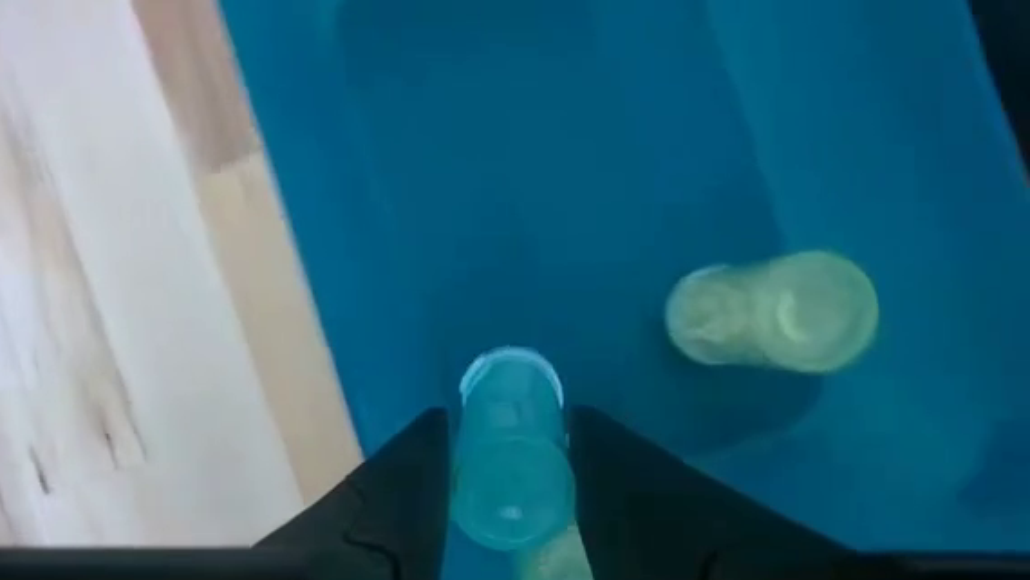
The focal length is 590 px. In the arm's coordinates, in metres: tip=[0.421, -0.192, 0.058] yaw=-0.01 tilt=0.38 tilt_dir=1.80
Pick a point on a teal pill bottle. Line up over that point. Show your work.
Teal pill bottle: pixel (508, 450)
Spot straight below the gripper: (510, 427)
Gap right in the image: about 0.000 m
Gap up in the image: about -0.001 m
Image right, in the arm's axes = (cos(yaw), sin(yaw)) = (cos(-0.01), sin(-0.01)) = (1.000, -0.010)
Image up, in the arm's axes = (-sin(yaw), cos(yaw)) = (0.010, 1.000)
Move = gap right * image right + gap up * image up = 0.000 * (1.000, -0.010) + (-0.001) * (0.010, 1.000) = (0.000, -0.001) m
Target = tip + move = (0.421, -0.192) + (0.000, -0.001) = (0.421, -0.193) m
Length of the move = sqrt(0.000^2 + (-0.001)^2) = 0.001 m
Lined up before moving (within 0.02 m)? 0.001 < 0.02, so yes
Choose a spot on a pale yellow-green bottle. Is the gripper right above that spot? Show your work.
Pale yellow-green bottle: pixel (772, 311)
Spot straight below the gripper: (510, 427)
Gap right in the image: about 0.050 m
Gap up in the image: about 0.021 m
Image right, in the arm's axes = (cos(yaw), sin(yaw)) = (cos(-0.01), sin(-0.01)) = (1.000, -0.010)
Image up, in the arm's axes = (-sin(yaw), cos(yaw)) = (0.010, 1.000)
Move = gap right * image right + gap up * image up = 0.050 * (1.000, -0.010) + 0.021 * (0.010, 1.000) = (0.050, 0.021) m
Target = tip + move = (0.421, -0.192) + (0.050, 0.021) = (0.471, -0.171) m
Length of the move = sqrt(0.050^2 + 0.021^2) = 0.054 m
Lined up (within 0.02 m)? 0.054 >= 0.02, so no
